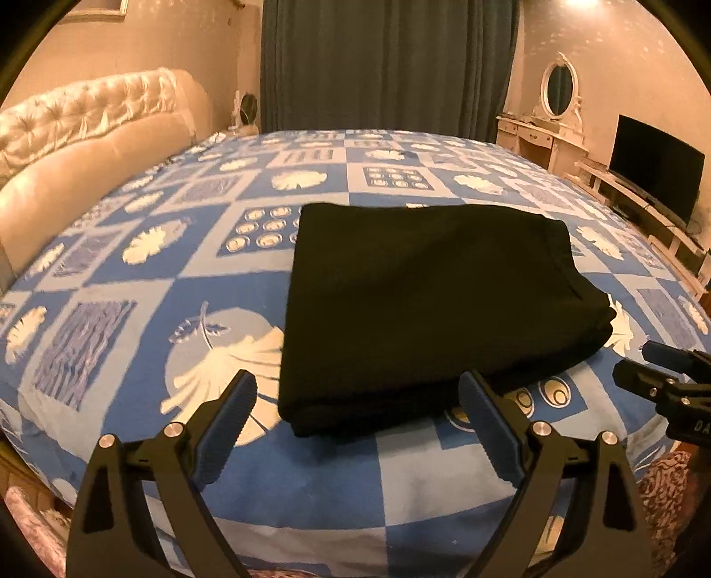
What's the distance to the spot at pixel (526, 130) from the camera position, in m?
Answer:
1.892 m.
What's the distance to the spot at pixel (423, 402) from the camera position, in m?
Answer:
0.147 m.
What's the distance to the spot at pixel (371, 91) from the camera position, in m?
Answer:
2.218 m.
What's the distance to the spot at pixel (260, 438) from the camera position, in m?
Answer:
0.149 m.
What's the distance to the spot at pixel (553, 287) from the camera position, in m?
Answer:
0.206 m.
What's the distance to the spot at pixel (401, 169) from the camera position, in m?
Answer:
0.641 m.
